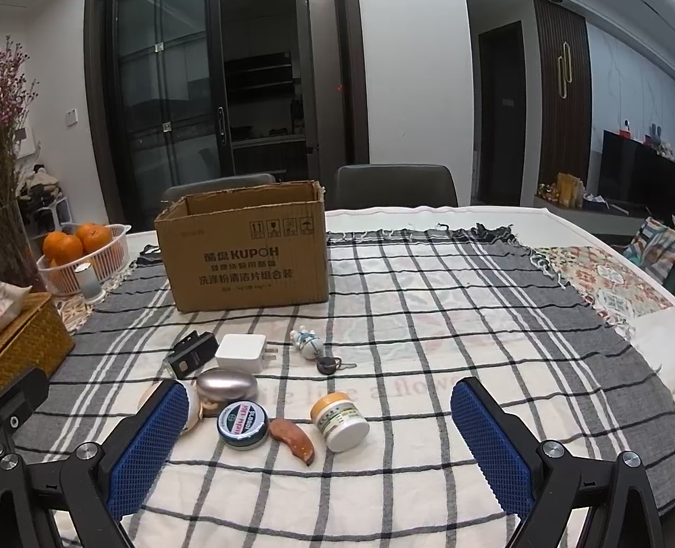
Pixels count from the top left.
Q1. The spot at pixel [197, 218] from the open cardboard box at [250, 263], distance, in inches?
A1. 3.7 inches

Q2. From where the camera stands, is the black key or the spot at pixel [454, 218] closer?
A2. the black key

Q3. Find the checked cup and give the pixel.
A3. no checked cup in view

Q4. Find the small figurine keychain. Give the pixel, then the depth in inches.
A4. [308, 342], 14.0 inches

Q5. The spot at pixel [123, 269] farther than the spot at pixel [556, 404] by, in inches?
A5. 13.8 inches

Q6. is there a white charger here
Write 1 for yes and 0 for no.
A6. 1

